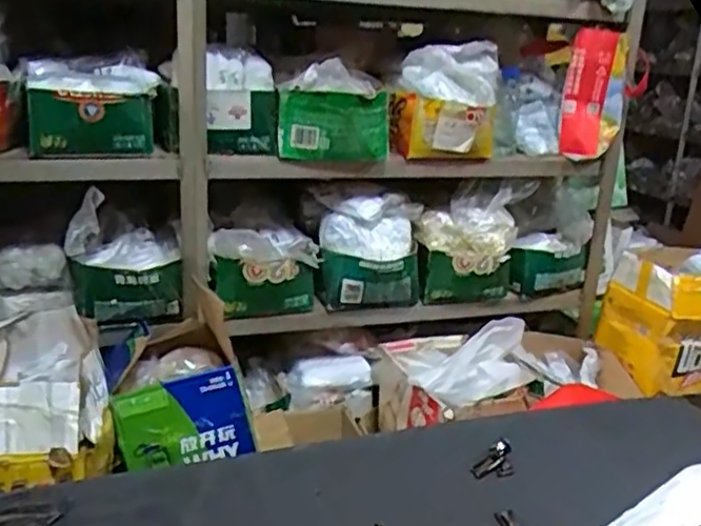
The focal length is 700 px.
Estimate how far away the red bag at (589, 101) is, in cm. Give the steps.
Edge pixels: (600, 27), (584, 160)
True span: about 30.1 cm
Span in pixels = sqrt((600 - 584)^2 + (160 - 27)^2) = 134 px
Depth = focal length * true span / span in pixels = 700 * 30.1 / 134 = 157.2 cm
